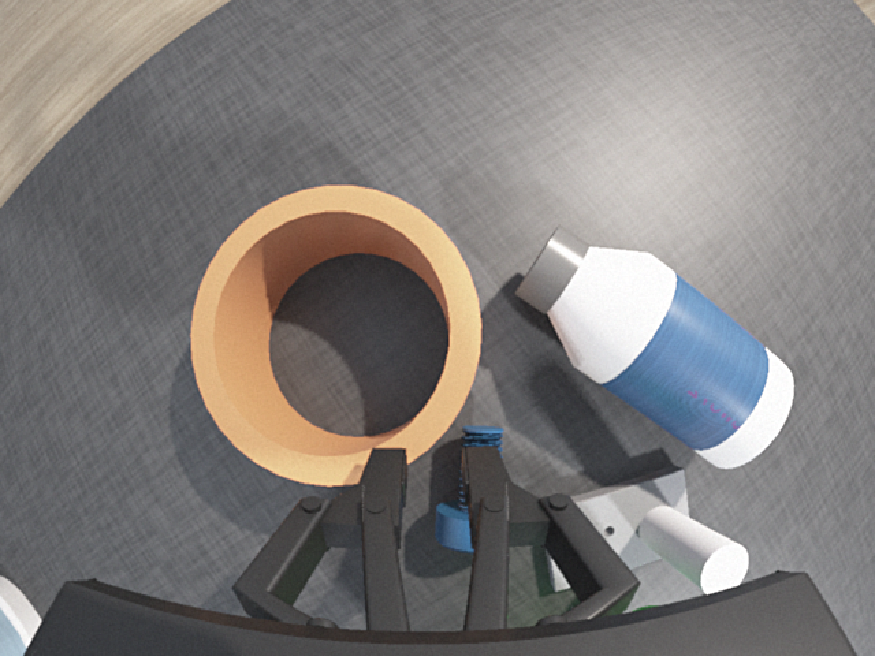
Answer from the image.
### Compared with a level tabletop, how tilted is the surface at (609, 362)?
56°

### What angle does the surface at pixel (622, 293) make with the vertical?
61°

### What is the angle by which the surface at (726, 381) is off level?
10°

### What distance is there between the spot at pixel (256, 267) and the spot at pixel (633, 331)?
0.128 m

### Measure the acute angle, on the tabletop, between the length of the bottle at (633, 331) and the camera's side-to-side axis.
34°

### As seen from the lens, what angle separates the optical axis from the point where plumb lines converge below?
7°

